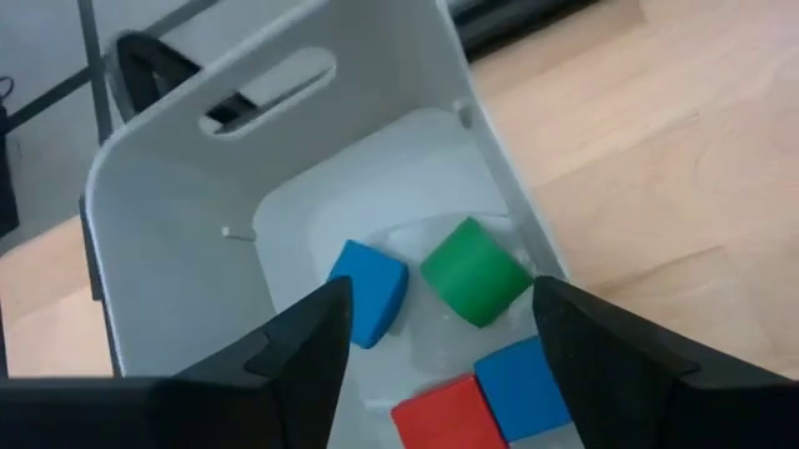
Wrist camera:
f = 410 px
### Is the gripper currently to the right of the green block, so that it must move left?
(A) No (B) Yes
A

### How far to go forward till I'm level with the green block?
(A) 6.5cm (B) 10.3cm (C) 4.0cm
C

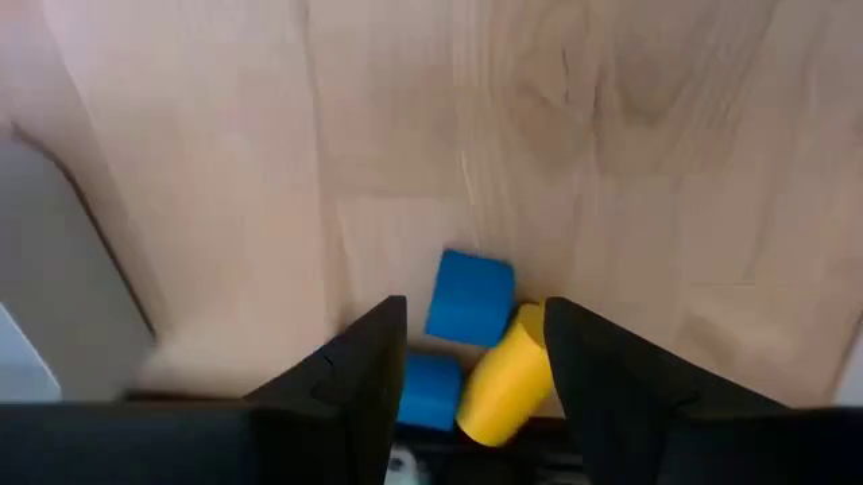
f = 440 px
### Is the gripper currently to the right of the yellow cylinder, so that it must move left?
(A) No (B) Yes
A

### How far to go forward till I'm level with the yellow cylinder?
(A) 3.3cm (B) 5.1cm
B

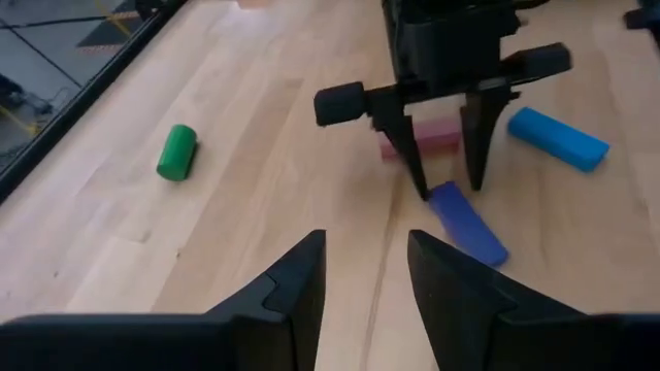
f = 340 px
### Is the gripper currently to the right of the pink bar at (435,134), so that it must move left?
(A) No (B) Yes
A

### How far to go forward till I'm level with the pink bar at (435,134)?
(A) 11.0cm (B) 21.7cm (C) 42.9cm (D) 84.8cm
B

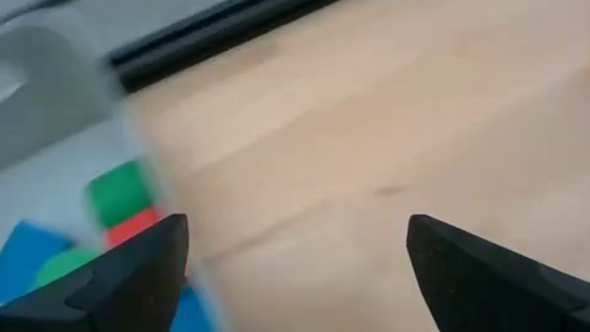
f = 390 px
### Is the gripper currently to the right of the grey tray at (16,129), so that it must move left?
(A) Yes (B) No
A

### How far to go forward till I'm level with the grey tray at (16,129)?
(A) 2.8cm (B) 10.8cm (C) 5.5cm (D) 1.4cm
B

